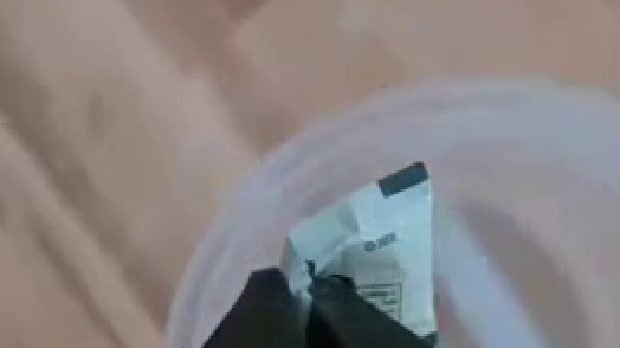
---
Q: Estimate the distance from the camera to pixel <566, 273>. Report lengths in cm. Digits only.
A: 18.0
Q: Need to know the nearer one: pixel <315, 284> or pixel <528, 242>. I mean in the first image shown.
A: pixel <315, 284>
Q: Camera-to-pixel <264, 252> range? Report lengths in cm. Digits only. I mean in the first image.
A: 18.8
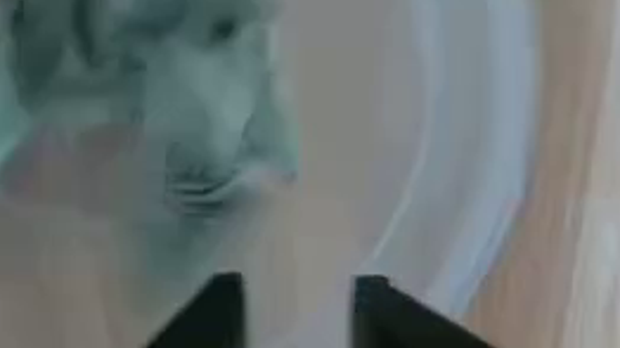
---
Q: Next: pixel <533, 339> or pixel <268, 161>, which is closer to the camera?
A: pixel <268, 161>
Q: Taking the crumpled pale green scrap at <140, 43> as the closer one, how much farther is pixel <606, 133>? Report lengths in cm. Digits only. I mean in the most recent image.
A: 4.9
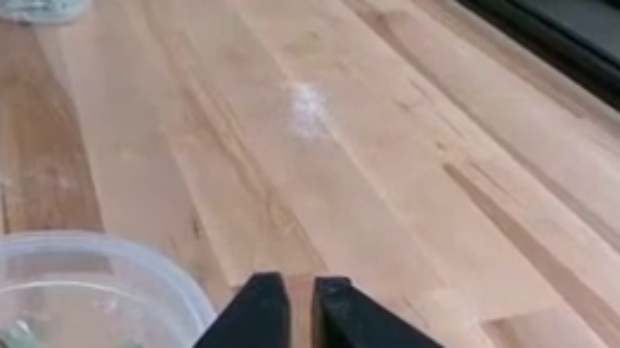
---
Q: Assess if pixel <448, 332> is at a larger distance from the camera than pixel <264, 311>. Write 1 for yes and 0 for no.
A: 1
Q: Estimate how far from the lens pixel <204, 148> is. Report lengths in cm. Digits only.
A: 41.2
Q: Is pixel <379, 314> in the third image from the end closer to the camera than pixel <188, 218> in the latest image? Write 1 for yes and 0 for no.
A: 1
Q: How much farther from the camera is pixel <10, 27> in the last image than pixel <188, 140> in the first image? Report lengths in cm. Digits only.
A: 33.2
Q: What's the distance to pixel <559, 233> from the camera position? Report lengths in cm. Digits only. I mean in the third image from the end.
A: 18.1
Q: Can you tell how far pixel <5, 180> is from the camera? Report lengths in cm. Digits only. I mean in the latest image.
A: 36.8
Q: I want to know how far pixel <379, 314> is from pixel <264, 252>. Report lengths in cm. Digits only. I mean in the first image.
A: 9.7
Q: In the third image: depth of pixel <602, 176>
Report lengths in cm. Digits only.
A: 42.5
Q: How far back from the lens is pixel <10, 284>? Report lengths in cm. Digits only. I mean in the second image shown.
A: 15.2
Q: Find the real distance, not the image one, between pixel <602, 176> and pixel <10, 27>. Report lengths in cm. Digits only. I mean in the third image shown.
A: 39.3
